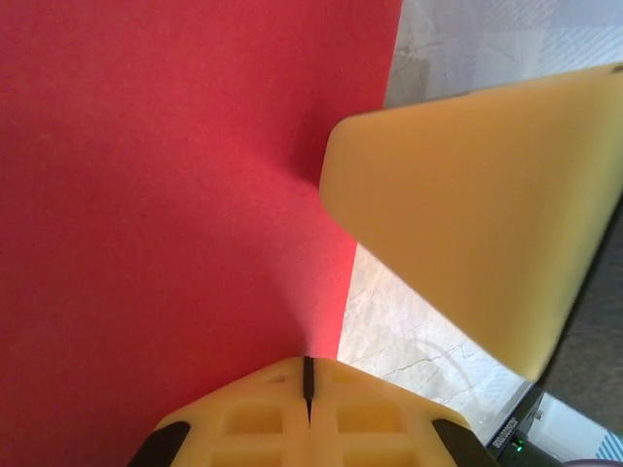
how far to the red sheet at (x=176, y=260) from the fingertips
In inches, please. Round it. about 2 inches
